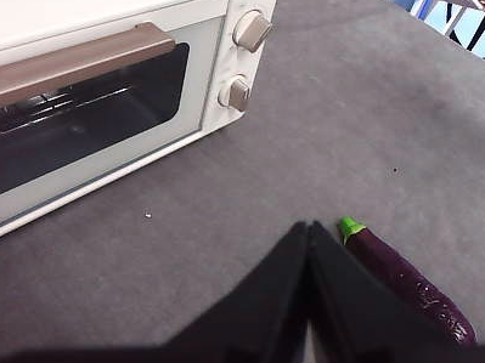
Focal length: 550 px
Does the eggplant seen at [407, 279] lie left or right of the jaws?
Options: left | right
right
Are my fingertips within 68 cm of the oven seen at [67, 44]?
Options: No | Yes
Yes
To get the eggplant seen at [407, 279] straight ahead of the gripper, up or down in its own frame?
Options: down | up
down
